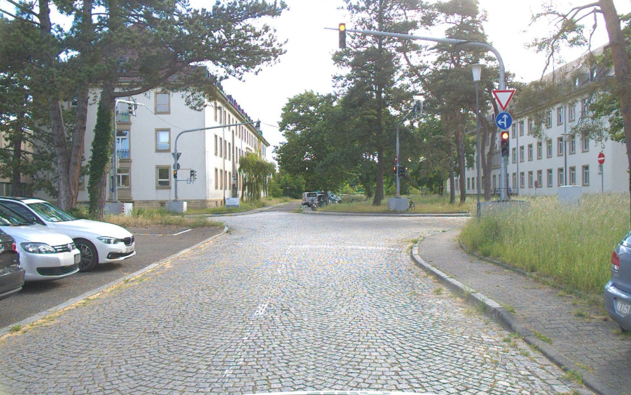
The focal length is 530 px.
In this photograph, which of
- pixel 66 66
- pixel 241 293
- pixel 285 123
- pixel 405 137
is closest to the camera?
pixel 241 293

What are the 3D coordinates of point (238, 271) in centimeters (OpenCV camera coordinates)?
(-171, 152, 1104)

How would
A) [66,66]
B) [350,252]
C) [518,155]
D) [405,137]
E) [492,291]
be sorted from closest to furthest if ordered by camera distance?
[492,291] < [350,252] < [66,66] < [405,137] < [518,155]

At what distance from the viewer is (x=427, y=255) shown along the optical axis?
1281 centimetres

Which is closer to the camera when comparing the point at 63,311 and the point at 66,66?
the point at 63,311

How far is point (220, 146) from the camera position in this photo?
199 ft

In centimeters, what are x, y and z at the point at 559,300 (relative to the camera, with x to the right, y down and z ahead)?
(323, 137, 719)

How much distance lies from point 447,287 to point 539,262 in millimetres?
1723

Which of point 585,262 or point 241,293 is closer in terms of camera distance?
point 585,262

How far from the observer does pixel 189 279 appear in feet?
33.2

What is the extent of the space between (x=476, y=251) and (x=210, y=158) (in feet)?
145

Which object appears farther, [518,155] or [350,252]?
[518,155]

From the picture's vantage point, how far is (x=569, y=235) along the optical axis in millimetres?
9681

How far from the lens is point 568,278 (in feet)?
26.2

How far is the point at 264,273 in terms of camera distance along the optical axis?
1049cm

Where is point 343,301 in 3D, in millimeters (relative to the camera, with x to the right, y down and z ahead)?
(337, 1497, 7765)

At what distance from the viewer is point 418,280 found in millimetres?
9832

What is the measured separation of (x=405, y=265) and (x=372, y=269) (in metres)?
0.92

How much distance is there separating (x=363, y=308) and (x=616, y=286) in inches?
126

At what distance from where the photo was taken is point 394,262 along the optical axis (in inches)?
496

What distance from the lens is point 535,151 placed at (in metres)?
70.7

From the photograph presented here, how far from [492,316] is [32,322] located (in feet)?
20.0

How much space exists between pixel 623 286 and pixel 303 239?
13.6 meters
